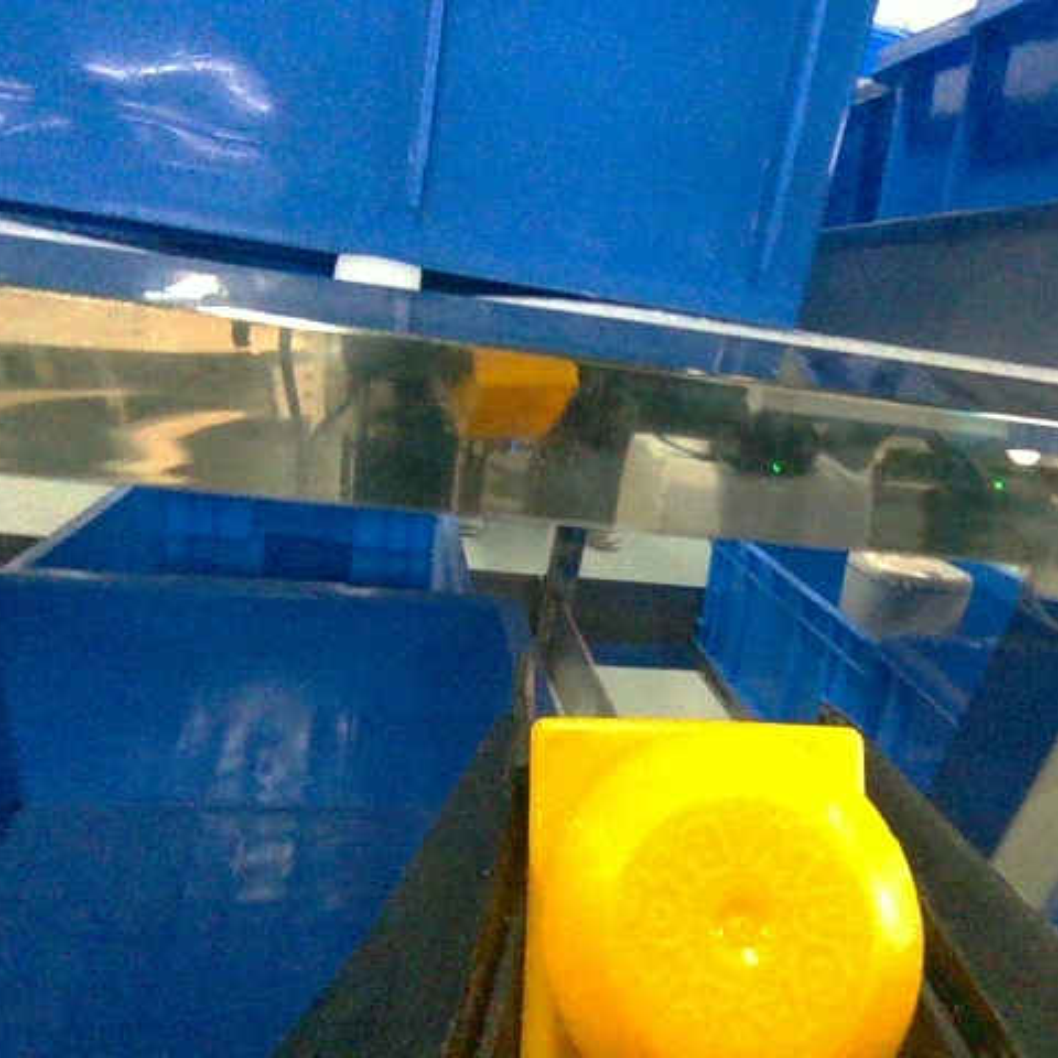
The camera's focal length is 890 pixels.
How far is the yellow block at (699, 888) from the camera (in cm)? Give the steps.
Real span ≈ 2.9 cm
Edge pixels: (530, 888), (915, 888)
Span in pixels = 915 − 530 = 385 px
Depth = focal length × real span ÷ span in pixels = 890 × 2.9 ÷ 385 = 6.7 cm
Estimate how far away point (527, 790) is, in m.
0.075
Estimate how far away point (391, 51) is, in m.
0.234
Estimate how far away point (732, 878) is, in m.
0.065
